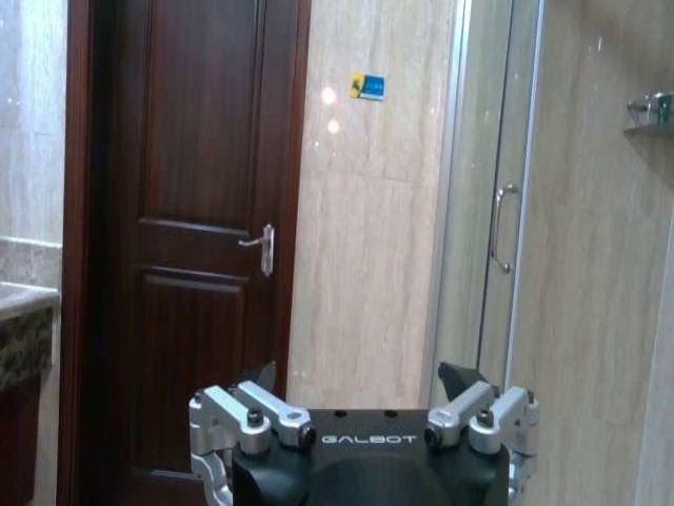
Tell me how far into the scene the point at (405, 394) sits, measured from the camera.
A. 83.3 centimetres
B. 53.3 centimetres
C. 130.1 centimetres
C
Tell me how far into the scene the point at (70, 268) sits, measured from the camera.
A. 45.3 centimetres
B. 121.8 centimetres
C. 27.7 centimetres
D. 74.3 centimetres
B
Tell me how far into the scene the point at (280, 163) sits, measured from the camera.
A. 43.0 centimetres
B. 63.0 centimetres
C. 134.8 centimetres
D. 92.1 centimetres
C
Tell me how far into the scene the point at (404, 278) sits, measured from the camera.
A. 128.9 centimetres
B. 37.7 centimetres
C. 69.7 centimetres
A
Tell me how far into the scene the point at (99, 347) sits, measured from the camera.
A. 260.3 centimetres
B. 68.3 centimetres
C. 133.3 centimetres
C
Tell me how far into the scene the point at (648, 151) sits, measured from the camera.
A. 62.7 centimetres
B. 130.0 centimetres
B
